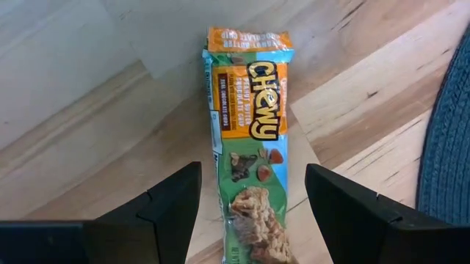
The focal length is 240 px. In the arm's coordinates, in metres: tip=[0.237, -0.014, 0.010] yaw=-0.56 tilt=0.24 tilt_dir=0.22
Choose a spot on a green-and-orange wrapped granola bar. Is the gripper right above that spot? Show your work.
Green-and-orange wrapped granola bar: at (253, 147)
Going straight down, the gripper lands at: (258, 175)
Error right in the picture ≈ -0.003 m
Error up in the picture ≈ 0.015 m
Picture right, in the arm's axes = (cos(yaw), sin(yaw)) = (cos(-0.56), sin(-0.56)) = (0.847, -0.531)
Picture up, in the arm's axes = (-sin(yaw), cos(yaw)) = (0.531, 0.847)
Move = error right × picture right + error up × picture up = -0.003 × (0.847, -0.531) + 0.015 × (0.531, 0.847) = (0.005, 0.014) m
New position = tip + move = (0.237, -0.014) + (0.005, 0.014) = (0.242, 0.000) m
Length of the move = √(0.005² + 0.014²) = 0.015 m
Lined up (within 0.02 m)? 0.015 < 0.02, so yes
